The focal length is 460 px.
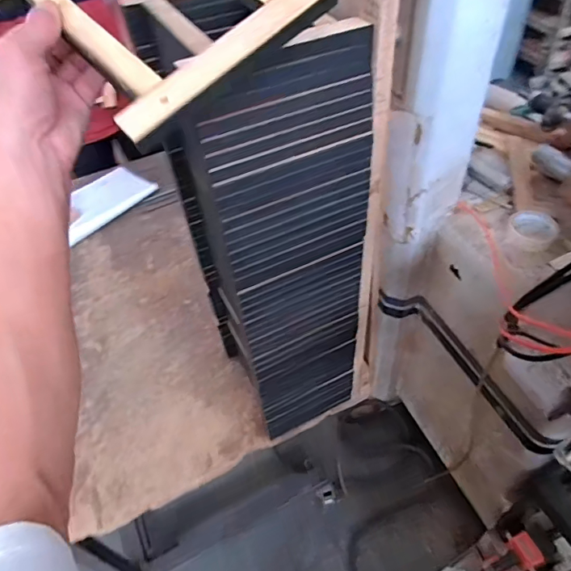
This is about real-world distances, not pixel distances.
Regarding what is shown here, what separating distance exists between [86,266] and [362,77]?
1.071 metres

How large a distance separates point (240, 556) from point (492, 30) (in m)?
1.474

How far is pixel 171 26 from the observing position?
1.434ft

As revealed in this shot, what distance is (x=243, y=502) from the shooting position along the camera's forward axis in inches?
57.34

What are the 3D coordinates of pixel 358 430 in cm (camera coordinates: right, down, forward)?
(25.2, 49.5, 159.3)

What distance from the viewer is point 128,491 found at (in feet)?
2.736

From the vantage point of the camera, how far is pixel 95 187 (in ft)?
5.137

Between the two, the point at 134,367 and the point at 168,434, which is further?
the point at 134,367

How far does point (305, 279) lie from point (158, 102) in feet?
1.122

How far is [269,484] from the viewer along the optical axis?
4.811 ft

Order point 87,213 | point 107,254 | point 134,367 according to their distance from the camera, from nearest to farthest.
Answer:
1. point 134,367
2. point 107,254
3. point 87,213

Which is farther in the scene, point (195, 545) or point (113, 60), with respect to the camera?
point (195, 545)

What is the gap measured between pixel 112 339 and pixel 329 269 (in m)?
0.683

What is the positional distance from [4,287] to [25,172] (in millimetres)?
79

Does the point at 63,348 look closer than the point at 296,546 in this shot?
Yes

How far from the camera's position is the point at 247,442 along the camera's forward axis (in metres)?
0.888

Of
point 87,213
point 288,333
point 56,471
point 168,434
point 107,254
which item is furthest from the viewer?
point 87,213

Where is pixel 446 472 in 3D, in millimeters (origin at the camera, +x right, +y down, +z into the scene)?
(507, 590, 1464)

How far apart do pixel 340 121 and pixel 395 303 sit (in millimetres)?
816

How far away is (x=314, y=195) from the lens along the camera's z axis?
1.681 ft

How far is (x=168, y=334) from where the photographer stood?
1066mm

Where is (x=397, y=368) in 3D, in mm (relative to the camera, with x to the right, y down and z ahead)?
(349, 258, 1439)

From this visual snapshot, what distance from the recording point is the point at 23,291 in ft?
0.977
